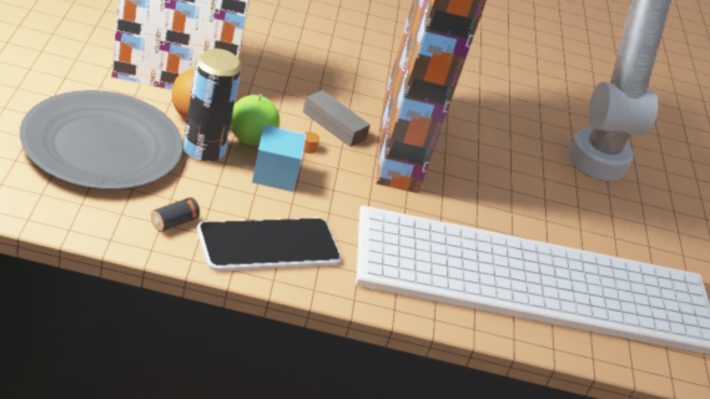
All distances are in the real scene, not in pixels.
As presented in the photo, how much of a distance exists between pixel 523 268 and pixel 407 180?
0.614ft

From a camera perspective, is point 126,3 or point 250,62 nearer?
point 126,3

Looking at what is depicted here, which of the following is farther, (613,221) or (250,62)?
(250,62)

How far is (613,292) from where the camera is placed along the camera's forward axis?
1255 millimetres

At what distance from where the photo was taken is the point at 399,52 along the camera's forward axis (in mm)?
1411

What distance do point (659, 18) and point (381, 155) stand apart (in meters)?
0.398

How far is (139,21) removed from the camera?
52.32 inches

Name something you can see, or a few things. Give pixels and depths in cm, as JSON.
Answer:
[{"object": "battery", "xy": [175, 213], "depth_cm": 117.3}, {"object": "can", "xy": [211, 105], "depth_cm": 123.5}, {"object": "plate", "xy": [100, 139], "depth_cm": 127.3}, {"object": "block", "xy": [336, 119], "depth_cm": 138.4}]

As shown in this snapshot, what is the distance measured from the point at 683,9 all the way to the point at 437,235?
3.064 ft

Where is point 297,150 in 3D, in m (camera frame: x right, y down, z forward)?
(-0.069, -0.059, 1.267)

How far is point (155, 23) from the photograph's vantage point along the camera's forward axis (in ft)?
4.361

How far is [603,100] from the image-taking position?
141.4 cm

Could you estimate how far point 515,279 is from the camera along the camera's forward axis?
123.4 cm

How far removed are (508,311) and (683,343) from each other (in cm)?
20.8

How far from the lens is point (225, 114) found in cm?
125.0

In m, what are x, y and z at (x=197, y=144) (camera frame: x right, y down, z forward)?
(-0.188, -0.067, 1.271)

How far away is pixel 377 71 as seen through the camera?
5.069 ft
